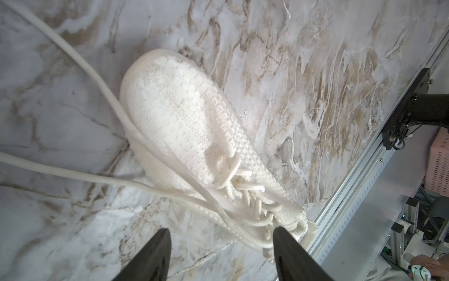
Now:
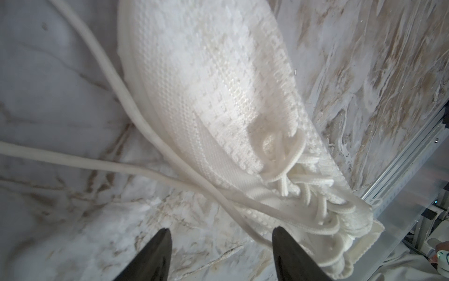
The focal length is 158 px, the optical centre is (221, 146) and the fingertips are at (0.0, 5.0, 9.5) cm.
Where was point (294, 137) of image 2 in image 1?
[233, 158]
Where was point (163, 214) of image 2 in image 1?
[144, 220]
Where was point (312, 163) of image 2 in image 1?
[247, 175]
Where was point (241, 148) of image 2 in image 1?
[198, 165]
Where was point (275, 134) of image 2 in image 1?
[224, 156]
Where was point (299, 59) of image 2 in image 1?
[247, 103]
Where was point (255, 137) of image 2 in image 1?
[211, 158]
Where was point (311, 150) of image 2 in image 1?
[250, 166]
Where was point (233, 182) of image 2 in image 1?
[195, 190]
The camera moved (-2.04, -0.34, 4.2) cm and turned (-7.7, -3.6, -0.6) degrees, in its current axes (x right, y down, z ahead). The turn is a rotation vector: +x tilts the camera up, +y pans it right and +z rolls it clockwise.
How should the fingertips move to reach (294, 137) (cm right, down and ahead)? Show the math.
Match in image 1: (233, 158)
Lens distortion: small
With the camera's turn undone = (233, 158) rotated by (7.7, 3.6, 0.6) degrees = (243, 137)
Disparity in x = 243 - 294 = -51 px
Pixels from centre = 243 - 221 = 22 px
Depth = (focal length * move right - pixels from centre * move ahead) / disparity = (158 * (-2.04) - 22 * 4.2) / (-51) = (-322.32 - 92.4) / (-51) = -414.72 / (-51) = 8.1 cm
Right of the camera = (x - centre x) * depth / focal length = (294 - 221) * 8.1 / 158 = 3.7 cm
Down from the camera = (y - centre y) * depth / focal length = (137 - 146) * 8.1 / 158 = -0.5 cm
Offset = (right, down, depth) - fingertips = (3.7, -0.5, 8.1) - (0.0, 5.0, 9.5) = (3.7, -5.5, -1.4) cm
Between the fingers? no
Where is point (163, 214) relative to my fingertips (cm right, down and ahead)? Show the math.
Match in image 1: (144, 220)
Lens distortion: small, but non-square pixels can throw off triangulation
Estimated depth: about 11.7 cm
Right of the camera: about -4.3 cm
Down from the camera: about 4.7 cm
Offset = (right, down, depth) - fingertips = (-4.3, 4.7, 11.7) - (0.0, 5.0, 9.5) = (-4.3, -0.3, 2.2) cm
Between the fingers? no
